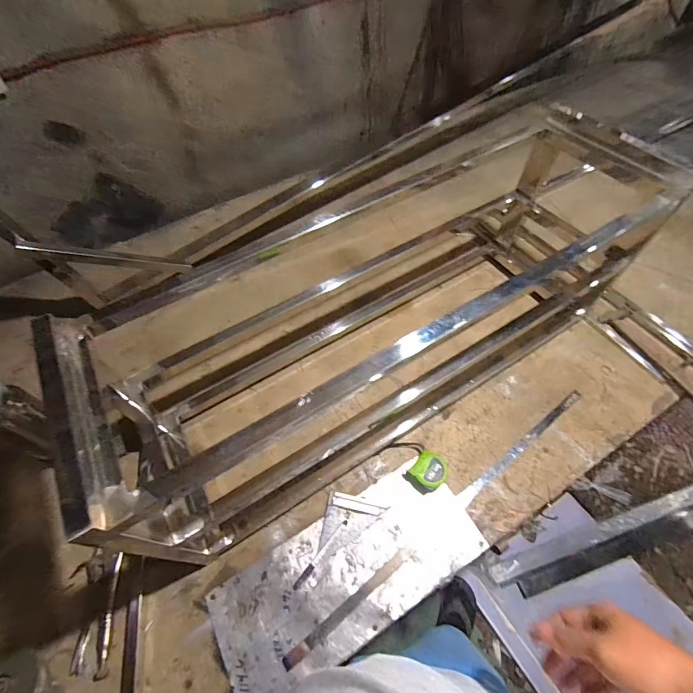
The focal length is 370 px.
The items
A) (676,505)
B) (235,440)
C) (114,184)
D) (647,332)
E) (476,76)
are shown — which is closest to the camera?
(235,440)

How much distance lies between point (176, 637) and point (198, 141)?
182.8cm

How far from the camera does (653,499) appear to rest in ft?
4.854

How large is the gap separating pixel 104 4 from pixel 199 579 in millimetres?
1779

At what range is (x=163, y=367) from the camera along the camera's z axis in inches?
26.07

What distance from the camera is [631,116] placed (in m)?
1.462

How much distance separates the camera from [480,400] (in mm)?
830

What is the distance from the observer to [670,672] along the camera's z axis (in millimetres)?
350

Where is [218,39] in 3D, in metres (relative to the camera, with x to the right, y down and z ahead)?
(-0.519, -1.233, 1.411)

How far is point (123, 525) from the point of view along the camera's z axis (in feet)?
1.202

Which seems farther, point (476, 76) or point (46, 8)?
point (476, 76)

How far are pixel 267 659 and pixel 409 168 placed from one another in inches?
56.00

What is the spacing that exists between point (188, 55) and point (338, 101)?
28.02 inches

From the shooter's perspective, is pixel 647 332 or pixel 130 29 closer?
pixel 647 332

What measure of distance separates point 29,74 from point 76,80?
5.73 inches

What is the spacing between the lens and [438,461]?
73.0cm

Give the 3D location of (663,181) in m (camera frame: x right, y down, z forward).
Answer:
(0.531, -0.278, 0.628)

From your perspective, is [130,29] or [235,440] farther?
[130,29]

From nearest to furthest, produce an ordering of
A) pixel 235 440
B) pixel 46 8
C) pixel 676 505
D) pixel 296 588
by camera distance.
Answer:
1. pixel 235 440
2. pixel 296 588
3. pixel 46 8
4. pixel 676 505

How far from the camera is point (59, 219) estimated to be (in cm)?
148.4

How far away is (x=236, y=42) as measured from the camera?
1.448 meters

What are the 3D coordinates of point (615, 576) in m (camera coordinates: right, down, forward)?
(0.898, 0.768, 1.303)

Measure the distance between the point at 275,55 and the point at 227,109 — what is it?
0.311 m
